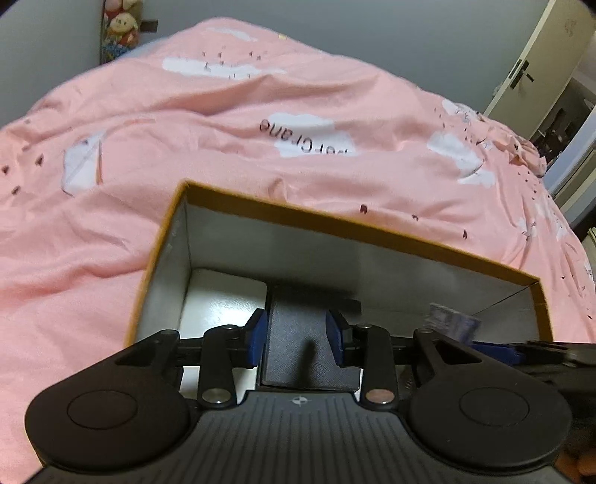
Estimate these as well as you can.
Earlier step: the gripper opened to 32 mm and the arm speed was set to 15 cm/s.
Q: Between the open cardboard box at (372,232) and the surface at (153,196), which is at greater depth? Format: JSON
A: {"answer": "surface at (153,196)"}
Q: How far away from the viewer does the surface at (301,270) sit? In cm, please. Format: JSON
A: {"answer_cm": 17.4}
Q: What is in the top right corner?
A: An open door
Q: Depth reading at the dark textured case at (298,335)? In cm, please. Format: JSON
A: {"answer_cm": 17.6}
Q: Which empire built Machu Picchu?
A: The Inca Empire
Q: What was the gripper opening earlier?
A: The gripper was opened to 32 mm.
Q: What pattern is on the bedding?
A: It has white cloud shapes, small dark marks and some lettering on pink fabric.
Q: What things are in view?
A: A black gripper, an open box holding a white item and a dark item, pink bedding, a grey wall and a door are in view.
